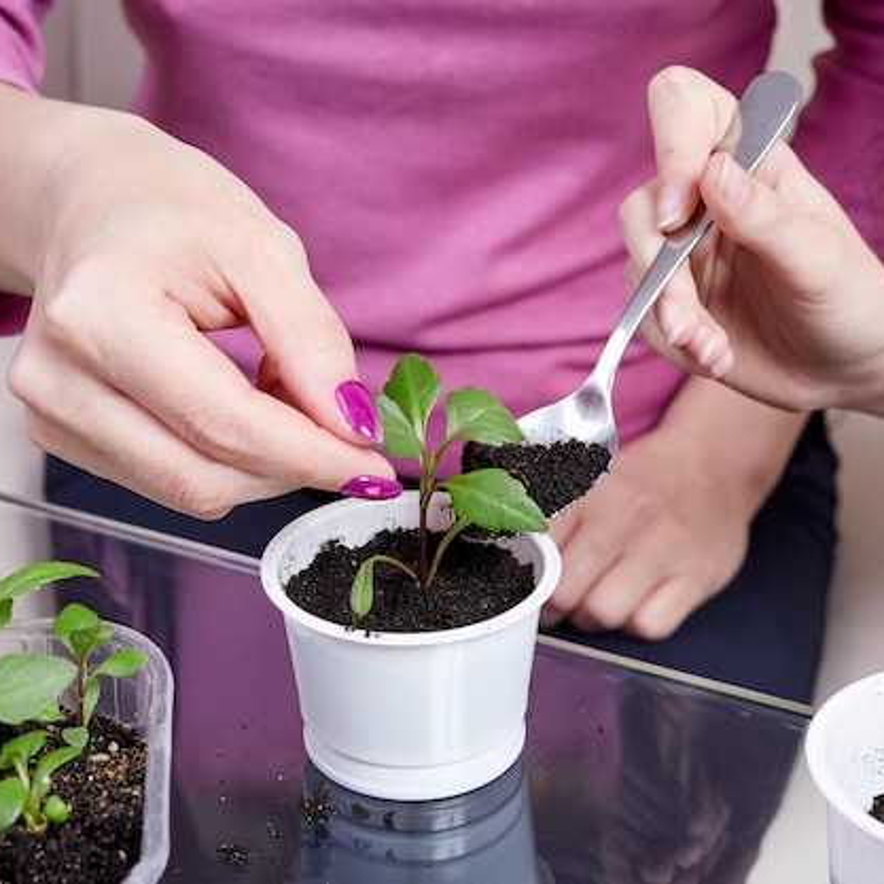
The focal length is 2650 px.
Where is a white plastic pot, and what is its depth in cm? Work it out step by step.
Pixel: (408, 677)
Opposite edges: (302, 518), (486, 783)
Size in pixels = √((486 − 302)² + (783 − 518)²) = 323 px
Real size ≈ 10.1 cm
Depth = focal length × real size ÷ size in pixels = 2650 × 10.1 ÷ 323 = 82.9 cm
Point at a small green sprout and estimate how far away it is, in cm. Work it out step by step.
Pixel: (465, 488)
Opposite edges: (429, 363), (429, 586)
Size in pixels = 586 − 363 = 223 px
Real size ≈ 7.0 cm
Depth = focal length × real size ÷ size in pixels = 2650 × 7.0 ÷ 223 = 83.2 cm
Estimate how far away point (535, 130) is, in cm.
112.2
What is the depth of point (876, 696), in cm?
78.7
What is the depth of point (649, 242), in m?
0.928
